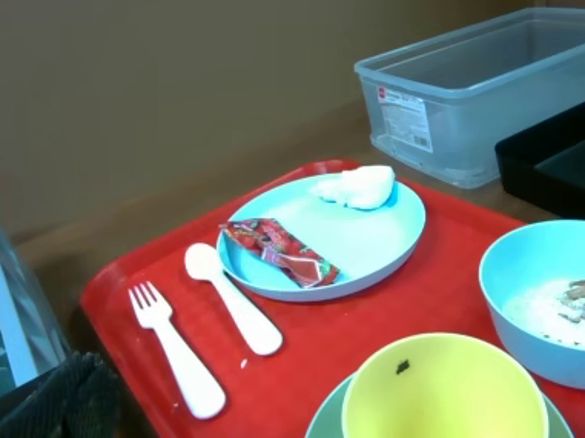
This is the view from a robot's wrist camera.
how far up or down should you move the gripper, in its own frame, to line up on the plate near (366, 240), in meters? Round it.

0.15 meters down

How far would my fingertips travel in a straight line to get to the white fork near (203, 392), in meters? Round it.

about 0.25 meters

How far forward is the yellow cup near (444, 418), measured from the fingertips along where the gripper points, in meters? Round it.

about 0.09 meters

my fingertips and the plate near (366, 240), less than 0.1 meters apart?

no

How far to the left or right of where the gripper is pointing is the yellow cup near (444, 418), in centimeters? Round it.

4 centimeters right

